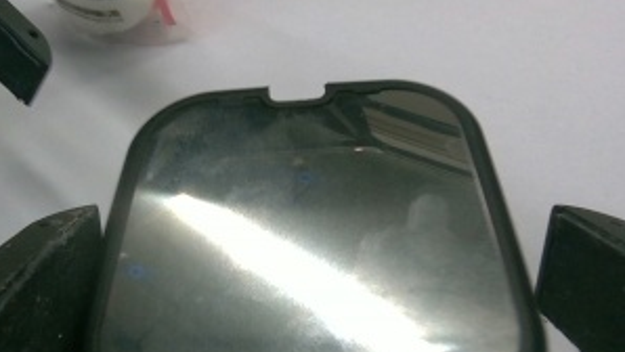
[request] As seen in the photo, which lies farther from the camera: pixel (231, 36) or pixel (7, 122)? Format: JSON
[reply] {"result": "pixel (231, 36)"}
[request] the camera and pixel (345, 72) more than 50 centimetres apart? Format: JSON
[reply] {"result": false}
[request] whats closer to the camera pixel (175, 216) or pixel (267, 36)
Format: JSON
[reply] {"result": "pixel (175, 216)"}
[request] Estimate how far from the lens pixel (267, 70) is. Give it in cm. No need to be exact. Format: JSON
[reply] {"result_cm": 25}
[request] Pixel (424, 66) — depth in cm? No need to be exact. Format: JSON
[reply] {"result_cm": 25}
